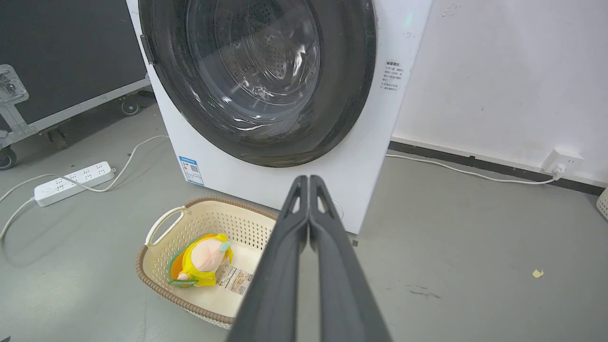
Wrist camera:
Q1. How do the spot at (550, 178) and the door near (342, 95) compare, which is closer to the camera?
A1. the door near (342, 95)

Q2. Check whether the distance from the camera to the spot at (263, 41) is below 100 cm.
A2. yes

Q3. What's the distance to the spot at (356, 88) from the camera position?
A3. 38.6 cm

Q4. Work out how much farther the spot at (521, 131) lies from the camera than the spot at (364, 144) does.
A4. 35.8 cm

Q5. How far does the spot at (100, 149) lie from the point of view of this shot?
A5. 101.3 cm

